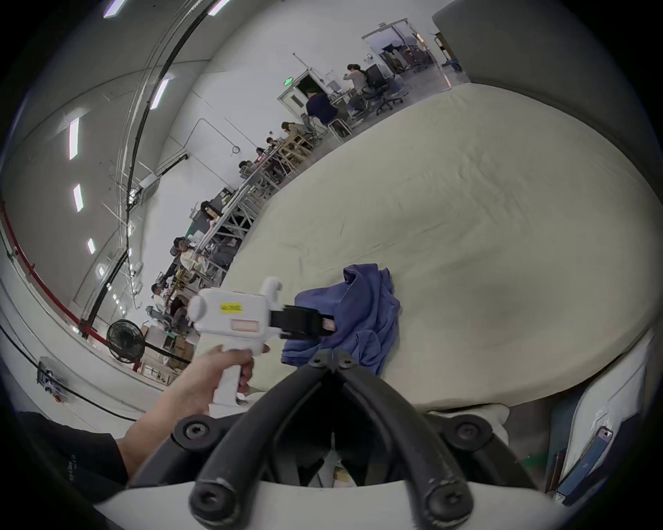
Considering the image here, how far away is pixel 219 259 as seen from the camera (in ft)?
8.401

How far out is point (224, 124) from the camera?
18.398 feet

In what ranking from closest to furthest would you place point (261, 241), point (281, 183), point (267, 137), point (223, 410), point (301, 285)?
point (223, 410) < point (301, 285) < point (261, 241) < point (281, 183) < point (267, 137)

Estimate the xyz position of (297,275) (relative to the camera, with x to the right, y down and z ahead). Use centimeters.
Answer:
(-10.8, 3.3, 61.7)

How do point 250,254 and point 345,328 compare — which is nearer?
point 345,328

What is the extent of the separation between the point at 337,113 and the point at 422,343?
404.9 cm

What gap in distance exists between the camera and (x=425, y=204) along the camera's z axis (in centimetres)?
41.9

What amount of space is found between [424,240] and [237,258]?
4.201 feet

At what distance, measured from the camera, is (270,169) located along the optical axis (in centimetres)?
485.6

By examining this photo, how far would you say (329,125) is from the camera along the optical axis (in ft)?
10.660

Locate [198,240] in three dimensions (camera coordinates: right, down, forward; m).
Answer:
(-1.727, -0.321, 2.174)

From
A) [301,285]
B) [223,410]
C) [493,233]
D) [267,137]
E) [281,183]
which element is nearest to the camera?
[223,410]

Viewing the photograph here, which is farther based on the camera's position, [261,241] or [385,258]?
[261,241]

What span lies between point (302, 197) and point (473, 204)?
0.912 metres

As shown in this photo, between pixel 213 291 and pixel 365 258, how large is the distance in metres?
0.331

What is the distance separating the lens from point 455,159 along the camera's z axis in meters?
0.425

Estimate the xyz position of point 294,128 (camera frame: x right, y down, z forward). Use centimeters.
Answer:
(-104.5, -385.2, 462.4)

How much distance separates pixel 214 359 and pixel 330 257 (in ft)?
1.308

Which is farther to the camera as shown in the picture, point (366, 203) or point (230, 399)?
point (366, 203)

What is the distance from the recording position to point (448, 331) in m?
0.251

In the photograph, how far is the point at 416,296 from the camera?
1.046 ft

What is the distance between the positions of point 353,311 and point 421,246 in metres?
0.191

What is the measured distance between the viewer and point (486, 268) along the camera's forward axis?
0.831ft
